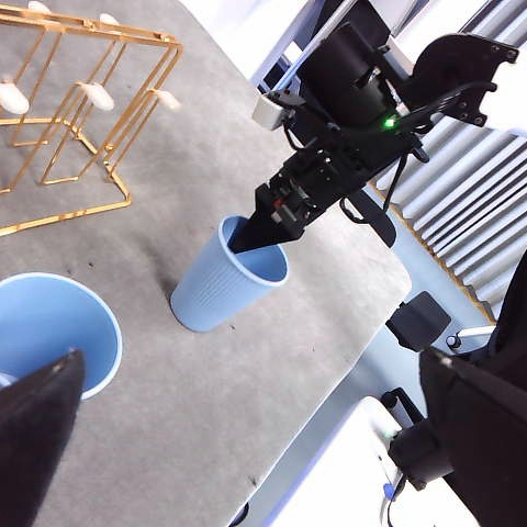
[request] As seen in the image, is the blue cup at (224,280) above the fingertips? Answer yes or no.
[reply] Yes.
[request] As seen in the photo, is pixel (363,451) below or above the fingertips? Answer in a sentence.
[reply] Pixel (363,451) appears below the fingertips in the photo.
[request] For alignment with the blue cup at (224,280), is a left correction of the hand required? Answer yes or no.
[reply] Yes
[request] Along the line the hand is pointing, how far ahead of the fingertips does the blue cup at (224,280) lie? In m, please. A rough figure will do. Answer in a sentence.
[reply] For the fingertips to be even with the blue cup at (224,280), the arm must advance 0.30 m.
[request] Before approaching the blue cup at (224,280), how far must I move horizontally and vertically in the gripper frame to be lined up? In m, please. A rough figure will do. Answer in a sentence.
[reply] To center the blue cup at (224,280) on the tool axis, the gripper moves 0.03 m left and 0.10 m down.
